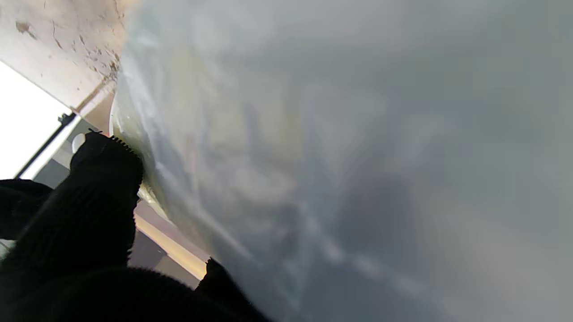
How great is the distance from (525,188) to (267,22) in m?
0.098

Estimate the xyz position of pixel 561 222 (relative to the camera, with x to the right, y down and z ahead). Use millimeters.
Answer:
(78, 15, 66)

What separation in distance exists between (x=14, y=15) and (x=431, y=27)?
15.86 inches

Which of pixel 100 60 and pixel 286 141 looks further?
pixel 100 60

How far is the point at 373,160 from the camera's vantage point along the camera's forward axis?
0.269 ft

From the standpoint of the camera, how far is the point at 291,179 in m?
0.092

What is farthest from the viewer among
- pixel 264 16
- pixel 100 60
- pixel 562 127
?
pixel 100 60

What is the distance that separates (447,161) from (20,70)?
2.656 ft

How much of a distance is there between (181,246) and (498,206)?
1.789 feet

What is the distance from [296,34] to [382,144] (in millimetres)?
49

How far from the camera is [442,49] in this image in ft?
0.226

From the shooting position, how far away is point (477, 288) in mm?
73

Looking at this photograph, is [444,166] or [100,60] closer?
[444,166]

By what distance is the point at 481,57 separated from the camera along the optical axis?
0.065 metres

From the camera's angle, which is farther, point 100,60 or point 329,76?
point 100,60

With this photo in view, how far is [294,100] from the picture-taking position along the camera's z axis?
0.091 meters

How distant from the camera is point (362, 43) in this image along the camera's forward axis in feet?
0.256

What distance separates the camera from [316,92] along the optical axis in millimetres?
88

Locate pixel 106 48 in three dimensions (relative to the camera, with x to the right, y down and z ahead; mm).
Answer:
(-156, -108, 217)

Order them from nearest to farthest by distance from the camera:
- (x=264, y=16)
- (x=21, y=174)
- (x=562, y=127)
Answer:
(x=562, y=127), (x=264, y=16), (x=21, y=174)

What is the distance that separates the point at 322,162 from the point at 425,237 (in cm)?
4.1

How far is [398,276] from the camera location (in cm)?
8.0

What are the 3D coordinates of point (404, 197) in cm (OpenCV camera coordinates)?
(4.0, 0.9, 7.9)
